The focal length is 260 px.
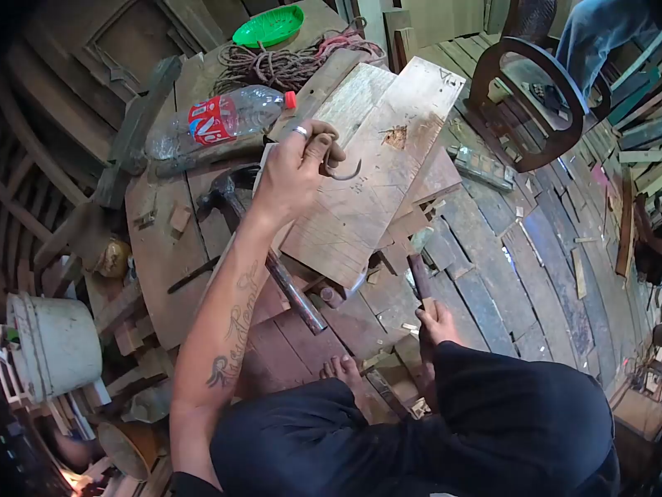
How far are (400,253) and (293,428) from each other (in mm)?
736

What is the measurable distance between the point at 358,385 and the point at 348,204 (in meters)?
0.402

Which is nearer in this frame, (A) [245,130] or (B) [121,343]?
(A) [245,130]

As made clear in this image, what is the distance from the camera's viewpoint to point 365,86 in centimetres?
40.1

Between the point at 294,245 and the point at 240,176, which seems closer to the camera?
the point at 294,245

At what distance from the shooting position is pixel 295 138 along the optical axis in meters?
0.260

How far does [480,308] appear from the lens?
0.972 metres

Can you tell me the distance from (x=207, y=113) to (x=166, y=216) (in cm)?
21.6

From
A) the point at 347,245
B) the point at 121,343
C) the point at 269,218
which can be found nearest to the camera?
the point at 269,218

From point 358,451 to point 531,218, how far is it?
4.263 ft

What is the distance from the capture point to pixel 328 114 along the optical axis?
0.397m

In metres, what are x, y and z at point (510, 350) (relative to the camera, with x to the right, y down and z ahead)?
(0.867, 0.492, 0.938)

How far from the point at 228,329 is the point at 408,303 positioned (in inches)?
36.18

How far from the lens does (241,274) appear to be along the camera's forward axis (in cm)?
25.0

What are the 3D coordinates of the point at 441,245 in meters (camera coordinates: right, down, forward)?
(0.462, -0.014, 0.998)

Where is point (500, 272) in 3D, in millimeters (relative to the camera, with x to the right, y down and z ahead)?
(770, 106, 972)

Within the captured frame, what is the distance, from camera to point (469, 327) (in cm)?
97.4

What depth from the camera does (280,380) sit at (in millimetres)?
1062

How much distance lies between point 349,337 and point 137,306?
0.805m

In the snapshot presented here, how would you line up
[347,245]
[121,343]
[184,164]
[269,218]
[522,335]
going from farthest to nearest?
1. [522,335]
2. [121,343]
3. [184,164]
4. [347,245]
5. [269,218]

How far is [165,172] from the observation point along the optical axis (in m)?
0.439

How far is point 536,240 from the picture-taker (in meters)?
0.959

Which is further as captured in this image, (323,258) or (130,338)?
(130,338)
